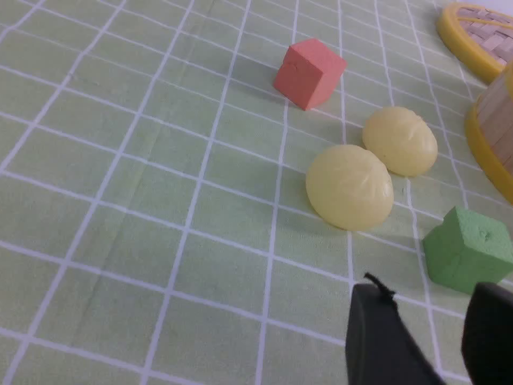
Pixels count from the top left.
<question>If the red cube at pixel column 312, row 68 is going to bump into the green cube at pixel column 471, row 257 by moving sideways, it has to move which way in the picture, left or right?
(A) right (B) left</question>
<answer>(A)</answer>
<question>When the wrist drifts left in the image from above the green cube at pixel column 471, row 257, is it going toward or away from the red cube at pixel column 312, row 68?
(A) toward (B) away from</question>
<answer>(A)</answer>
